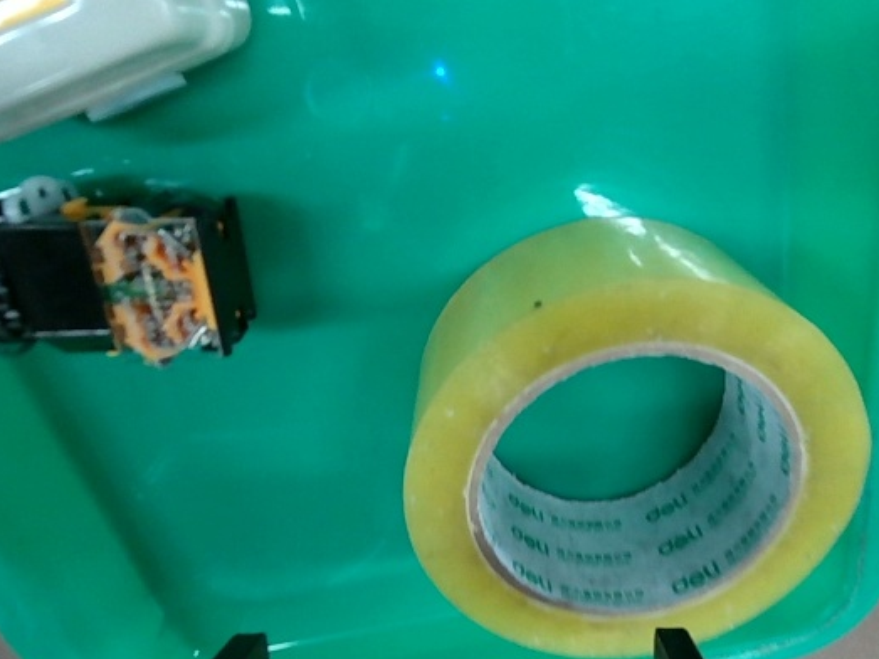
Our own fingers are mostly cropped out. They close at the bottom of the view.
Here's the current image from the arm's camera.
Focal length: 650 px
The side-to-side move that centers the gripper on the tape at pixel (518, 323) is 1.3 cm right.
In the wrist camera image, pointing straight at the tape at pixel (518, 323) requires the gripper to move up.
